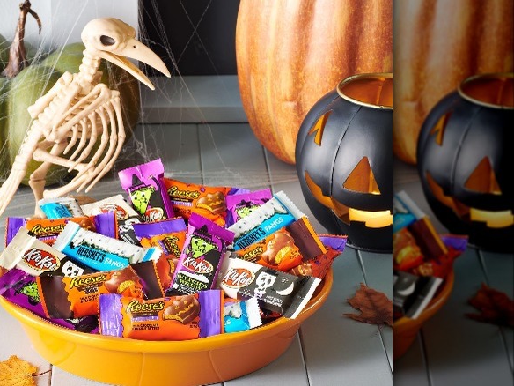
For this image, determine the depth of the reese's candy wrapper located at x=162, y=316. Answer in a sentence.
The reese's candy wrapper located at x=162, y=316 has a depth from the camera of 1030 mm.
Give me the range from the camera to the purple candy wrapper located at x=30, y=299. Answer in a sentence.
The camera sees the purple candy wrapper located at x=30, y=299 at a depth of 1081 mm.
Please report the distance between the lens and point x=211, y=27. Answer in a sentence.
The distance from the camera to point x=211, y=27 is 1078 mm.
how far the black jack-o'-lantern bucket located at x=351, y=159 from the green pumpkin located at x=11, y=113
Answer in a sentence.
Measured in 3D, the distance from the black jack-o'-lantern bucket located at x=351, y=159 to the green pumpkin located at x=11, y=113 is 304 mm.
Give me the range from the camera to the black jack-o'-lantern bucket located at x=351, y=159. Answer in a sentence.
The range from the camera to the black jack-o'-lantern bucket located at x=351, y=159 is 1145 mm.
Report the depth value at the green pumpkin located at x=11, y=113. Answer in a sentence.
The scene depth at the green pumpkin located at x=11, y=113 is 1117 mm.
I want to know how far point x=341, y=135 is from the camera. Answer in a sentence.
Measured from the camera, point x=341, y=135 is 1138 mm away.
